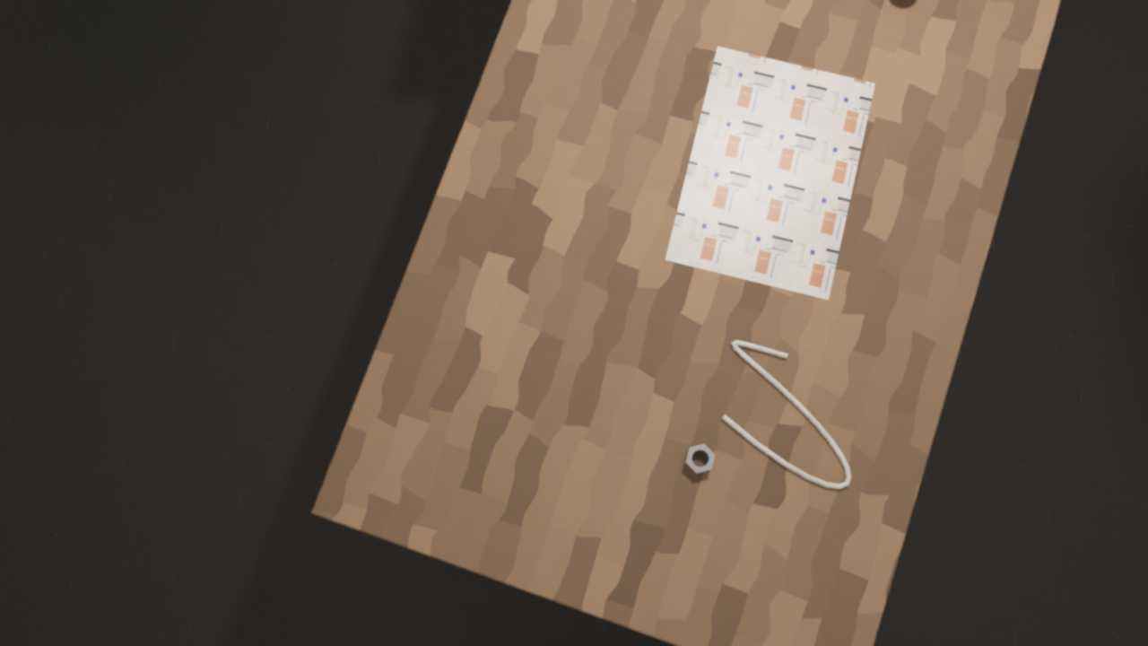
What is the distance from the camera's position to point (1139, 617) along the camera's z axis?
201.2 centimetres

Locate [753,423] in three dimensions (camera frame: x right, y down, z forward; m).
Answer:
(0.220, 0.123, 1.429)

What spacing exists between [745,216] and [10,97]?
1499 mm

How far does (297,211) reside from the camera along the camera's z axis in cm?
215.6

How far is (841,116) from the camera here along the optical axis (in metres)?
1.507

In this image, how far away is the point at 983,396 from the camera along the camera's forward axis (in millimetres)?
2088

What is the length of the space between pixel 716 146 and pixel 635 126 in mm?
107

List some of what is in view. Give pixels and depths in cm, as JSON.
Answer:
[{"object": "nut", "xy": [690, 458], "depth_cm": 140.3}]

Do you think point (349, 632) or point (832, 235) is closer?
point (832, 235)

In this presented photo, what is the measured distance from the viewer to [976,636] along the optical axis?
200.6 cm

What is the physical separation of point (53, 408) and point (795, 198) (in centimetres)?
138.8

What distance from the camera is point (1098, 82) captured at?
220.5 cm

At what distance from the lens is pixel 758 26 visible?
1531 millimetres

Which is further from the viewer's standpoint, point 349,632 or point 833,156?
point 349,632

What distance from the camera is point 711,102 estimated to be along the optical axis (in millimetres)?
1510

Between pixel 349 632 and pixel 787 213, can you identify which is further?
pixel 349 632

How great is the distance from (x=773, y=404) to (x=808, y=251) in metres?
0.200

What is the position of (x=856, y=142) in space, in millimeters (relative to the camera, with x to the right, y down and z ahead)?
(364, -233, 1500)
